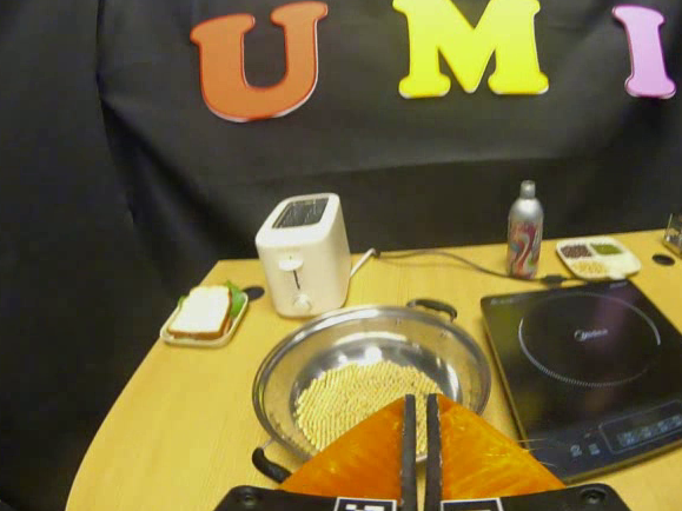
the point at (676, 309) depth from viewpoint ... 406 millimeters
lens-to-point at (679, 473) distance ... 189 millimeters
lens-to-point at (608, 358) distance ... 330 millimeters
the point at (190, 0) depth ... 691 millimeters
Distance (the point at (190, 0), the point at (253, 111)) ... 408 millimeters
